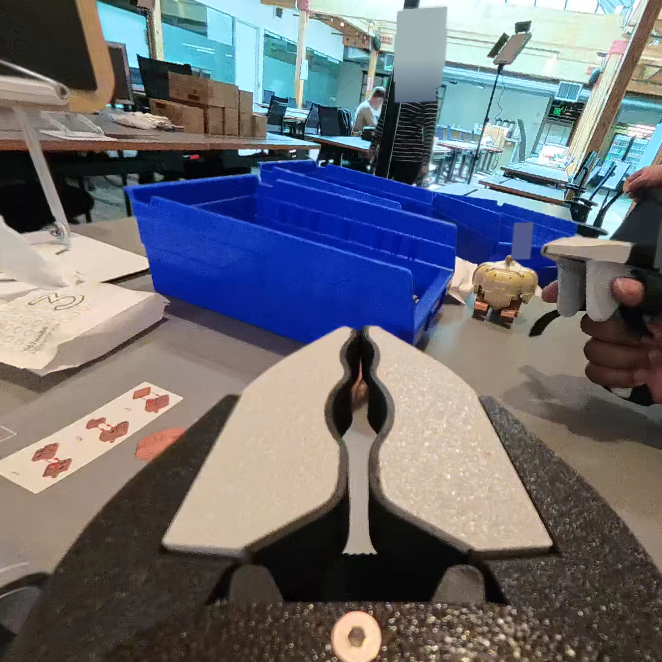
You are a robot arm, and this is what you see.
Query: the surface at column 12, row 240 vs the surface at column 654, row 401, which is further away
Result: surface at column 12, row 240
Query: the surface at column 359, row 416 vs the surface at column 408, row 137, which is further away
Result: surface at column 408, row 137
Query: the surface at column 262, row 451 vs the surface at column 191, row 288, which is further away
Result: surface at column 191, row 288
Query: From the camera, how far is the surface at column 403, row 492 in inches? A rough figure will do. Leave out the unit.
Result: 3
